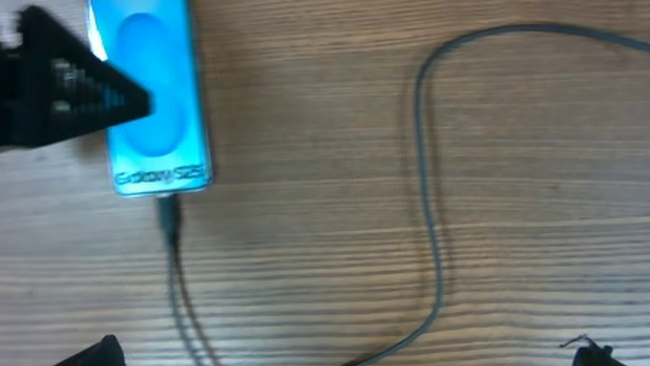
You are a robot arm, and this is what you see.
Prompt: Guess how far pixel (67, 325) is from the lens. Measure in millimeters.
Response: 349 millimetres

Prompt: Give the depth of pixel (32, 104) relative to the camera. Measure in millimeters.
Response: 223 millimetres

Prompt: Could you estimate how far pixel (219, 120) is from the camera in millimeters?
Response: 321 millimetres

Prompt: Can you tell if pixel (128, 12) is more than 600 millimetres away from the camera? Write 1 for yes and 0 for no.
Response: 0

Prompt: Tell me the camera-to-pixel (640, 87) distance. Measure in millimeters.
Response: 282 millimetres

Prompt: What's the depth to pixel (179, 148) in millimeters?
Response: 317 millimetres

